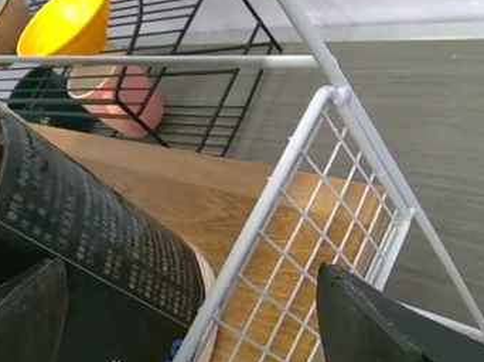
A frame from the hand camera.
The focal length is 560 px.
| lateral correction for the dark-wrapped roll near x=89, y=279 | left |
